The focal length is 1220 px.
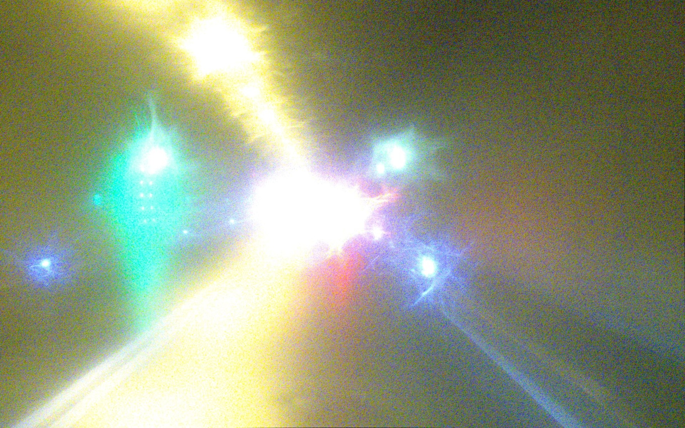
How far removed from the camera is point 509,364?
11.3 metres

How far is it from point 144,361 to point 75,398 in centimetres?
208

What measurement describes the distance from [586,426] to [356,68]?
25.4 m

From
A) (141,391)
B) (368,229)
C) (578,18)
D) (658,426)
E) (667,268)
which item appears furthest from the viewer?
(368,229)

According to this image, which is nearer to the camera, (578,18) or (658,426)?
(658,426)

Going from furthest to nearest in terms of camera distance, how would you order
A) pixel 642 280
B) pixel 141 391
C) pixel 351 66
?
1. pixel 351 66
2. pixel 642 280
3. pixel 141 391

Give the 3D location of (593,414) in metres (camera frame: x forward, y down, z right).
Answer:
(8.48, 1.41, 1.76)

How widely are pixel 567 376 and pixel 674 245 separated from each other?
2.07 meters

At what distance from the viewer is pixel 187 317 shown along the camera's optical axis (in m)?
15.3

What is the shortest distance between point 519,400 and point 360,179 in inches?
1069

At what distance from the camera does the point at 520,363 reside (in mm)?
11294

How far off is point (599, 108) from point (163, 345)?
6.16 metres

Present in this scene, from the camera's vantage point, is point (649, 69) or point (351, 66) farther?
point (351, 66)

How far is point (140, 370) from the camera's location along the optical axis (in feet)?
35.3

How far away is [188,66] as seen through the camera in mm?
33172

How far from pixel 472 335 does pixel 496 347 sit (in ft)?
5.20

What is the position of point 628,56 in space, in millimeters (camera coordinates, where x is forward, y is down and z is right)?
(13768, -1708, 3247)

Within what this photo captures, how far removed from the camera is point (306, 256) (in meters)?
36.5

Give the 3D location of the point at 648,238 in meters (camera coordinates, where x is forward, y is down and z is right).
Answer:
(12.87, 0.30, 3.25)

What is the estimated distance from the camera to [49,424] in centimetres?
818

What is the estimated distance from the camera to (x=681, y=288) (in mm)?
11165

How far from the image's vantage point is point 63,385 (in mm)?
8957

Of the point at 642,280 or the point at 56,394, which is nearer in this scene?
the point at 56,394
